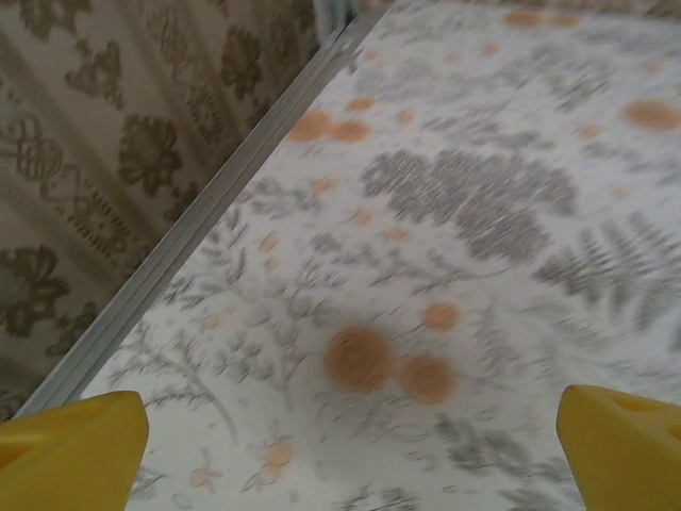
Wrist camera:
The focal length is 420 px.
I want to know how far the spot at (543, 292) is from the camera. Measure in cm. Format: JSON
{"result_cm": 25.1}
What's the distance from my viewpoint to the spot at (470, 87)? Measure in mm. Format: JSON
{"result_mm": 376}
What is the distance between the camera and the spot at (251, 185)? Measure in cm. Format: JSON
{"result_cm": 33.5}
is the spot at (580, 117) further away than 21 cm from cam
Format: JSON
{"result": true}
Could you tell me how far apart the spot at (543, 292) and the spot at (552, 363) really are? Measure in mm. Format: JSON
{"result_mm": 45}
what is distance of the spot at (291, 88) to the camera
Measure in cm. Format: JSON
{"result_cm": 45.8}
